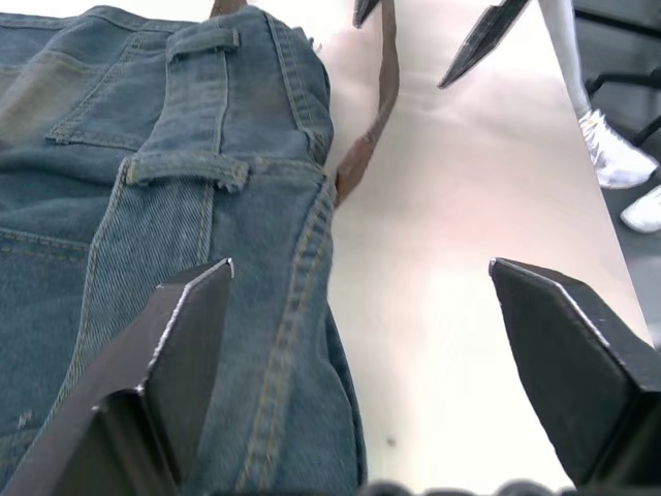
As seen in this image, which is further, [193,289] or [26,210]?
[26,210]

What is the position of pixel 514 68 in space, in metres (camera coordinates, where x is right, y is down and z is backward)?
(0.135, -0.128, -0.291)

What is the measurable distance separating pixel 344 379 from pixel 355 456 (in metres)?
0.026

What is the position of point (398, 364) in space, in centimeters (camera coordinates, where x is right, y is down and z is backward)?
(2.8, 4.6, -16.0)

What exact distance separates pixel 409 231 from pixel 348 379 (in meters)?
0.082

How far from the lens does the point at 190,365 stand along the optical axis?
73mm

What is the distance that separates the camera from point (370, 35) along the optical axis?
0.321 m

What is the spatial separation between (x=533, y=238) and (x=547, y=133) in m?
0.088

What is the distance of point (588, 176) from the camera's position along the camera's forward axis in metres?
0.226

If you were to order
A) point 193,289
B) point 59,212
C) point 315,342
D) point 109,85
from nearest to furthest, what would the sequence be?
point 193,289 → point 315,342 → point 59,212 → point 109,85

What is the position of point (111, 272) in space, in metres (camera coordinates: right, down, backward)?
(-0.083, 0.010, -0.157)

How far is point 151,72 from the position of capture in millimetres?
277

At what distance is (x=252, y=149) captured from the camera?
199mm

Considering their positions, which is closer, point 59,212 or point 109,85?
point 59,212

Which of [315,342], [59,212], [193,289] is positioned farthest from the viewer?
[59,212]

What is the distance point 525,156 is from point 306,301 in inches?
6.55

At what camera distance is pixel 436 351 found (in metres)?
0.164

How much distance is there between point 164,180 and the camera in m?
0.175

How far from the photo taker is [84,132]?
0.234 meters

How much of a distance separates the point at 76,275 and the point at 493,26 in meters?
0.254

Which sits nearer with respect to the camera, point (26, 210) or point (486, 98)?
point (26, 210)

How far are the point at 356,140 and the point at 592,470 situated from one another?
0.671 ft

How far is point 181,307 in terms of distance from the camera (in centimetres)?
7.2
